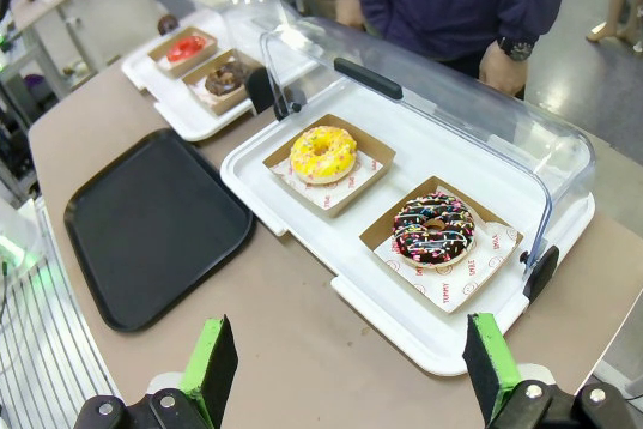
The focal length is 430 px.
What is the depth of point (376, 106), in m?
0.685
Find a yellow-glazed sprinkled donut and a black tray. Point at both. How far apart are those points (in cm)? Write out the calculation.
Yellow-glazed sprinkled donut: pixel (323, 155), depth ≈ 58.3 cm
Black tray: pixel (151, 227), depth ≈ 58.7 cm
Offset in the image plane ≈ 28.5 cm
Depth offset = 58.7 - 58.3 = 0.4 cm
Distance = √(offset in the image plane² + depth offset²) = √(28.5² + 0.4²) = 28.5 cm
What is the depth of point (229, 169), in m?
0.607
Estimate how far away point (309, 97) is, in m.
0.669
